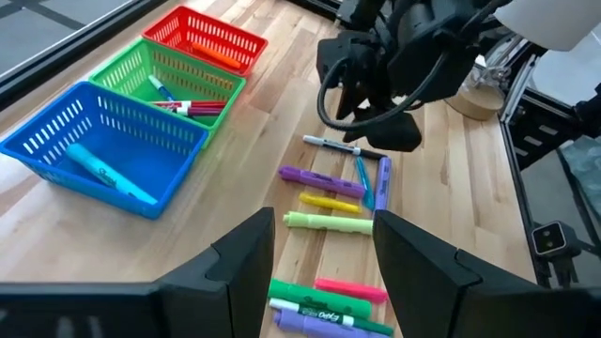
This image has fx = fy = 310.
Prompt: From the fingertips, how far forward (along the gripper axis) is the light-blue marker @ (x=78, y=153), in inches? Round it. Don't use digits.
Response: nine inches

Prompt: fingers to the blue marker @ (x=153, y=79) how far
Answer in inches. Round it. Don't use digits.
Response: seventeen inches

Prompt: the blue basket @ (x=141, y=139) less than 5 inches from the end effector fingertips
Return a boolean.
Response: false

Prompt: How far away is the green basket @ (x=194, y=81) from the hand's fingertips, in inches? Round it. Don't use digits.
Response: fifteen inches

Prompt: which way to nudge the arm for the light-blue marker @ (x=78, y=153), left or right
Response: left

